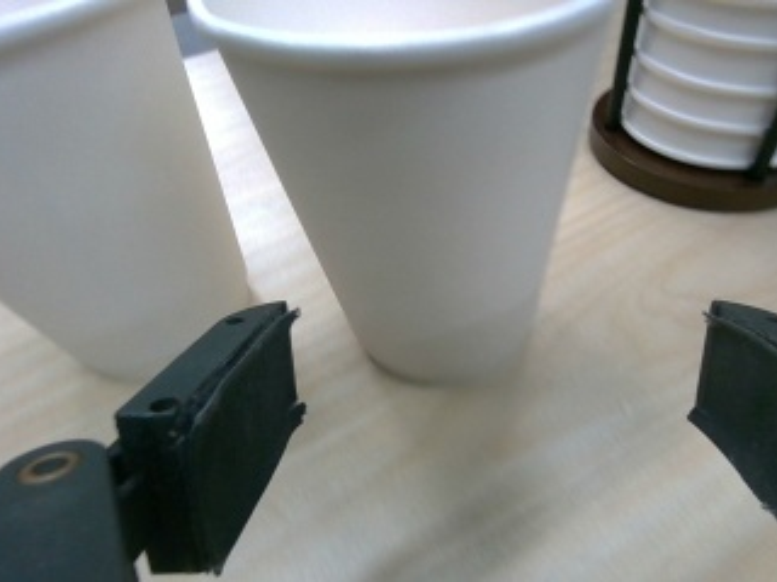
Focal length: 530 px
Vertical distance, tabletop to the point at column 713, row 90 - 0.05 m
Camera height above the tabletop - 0.14 m
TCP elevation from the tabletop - 0.05 m
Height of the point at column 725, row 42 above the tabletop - 0.06 m
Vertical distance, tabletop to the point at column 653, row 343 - 0.00 m
